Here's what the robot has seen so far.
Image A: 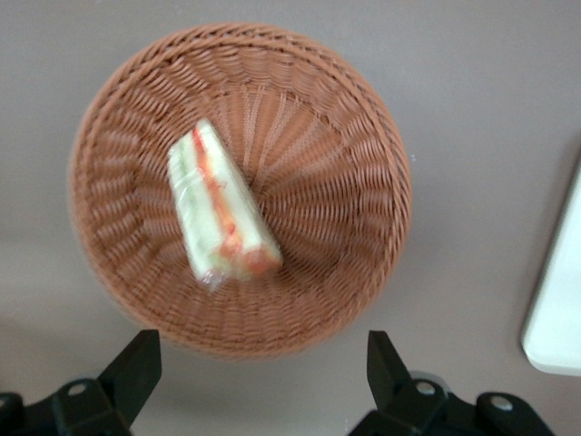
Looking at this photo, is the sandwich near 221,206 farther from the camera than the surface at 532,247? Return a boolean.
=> False
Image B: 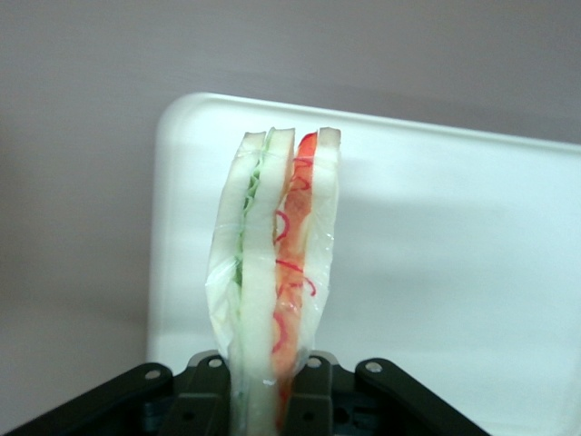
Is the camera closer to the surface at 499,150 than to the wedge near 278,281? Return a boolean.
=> False
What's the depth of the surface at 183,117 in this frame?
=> 25.7 centimetres.
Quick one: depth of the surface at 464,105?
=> 25.9 centimetres.
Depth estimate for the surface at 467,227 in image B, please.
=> 27.7 centimetres.
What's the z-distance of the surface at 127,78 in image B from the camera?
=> 25.3 centimetres.
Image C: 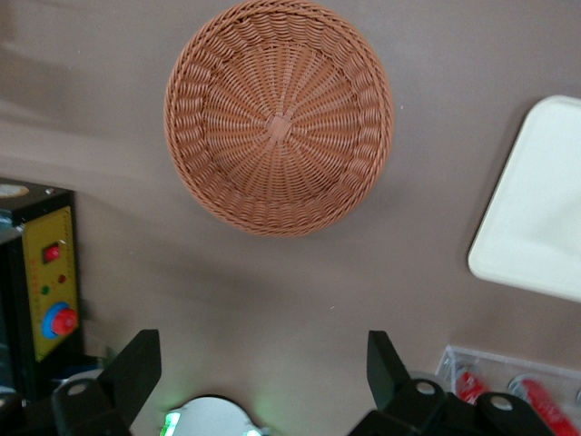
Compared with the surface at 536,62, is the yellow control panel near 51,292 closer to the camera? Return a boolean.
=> False
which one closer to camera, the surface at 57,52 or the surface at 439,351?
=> The surface at 57,52.
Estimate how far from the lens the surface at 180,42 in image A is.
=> 27.1 centimetres.
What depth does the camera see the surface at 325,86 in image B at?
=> 25.5 centimetres.
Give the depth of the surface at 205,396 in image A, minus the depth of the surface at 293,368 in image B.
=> 31.6 centimetres.
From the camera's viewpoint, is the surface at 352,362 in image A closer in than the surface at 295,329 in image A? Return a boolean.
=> False
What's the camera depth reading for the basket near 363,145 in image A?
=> 31.3 centimetres.
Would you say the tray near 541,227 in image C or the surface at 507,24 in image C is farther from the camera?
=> The tray near 541,227 in image C.
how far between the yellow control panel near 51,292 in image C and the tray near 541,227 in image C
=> 74.1 centimetres.
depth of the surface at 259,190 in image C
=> 52.0 centimetres.
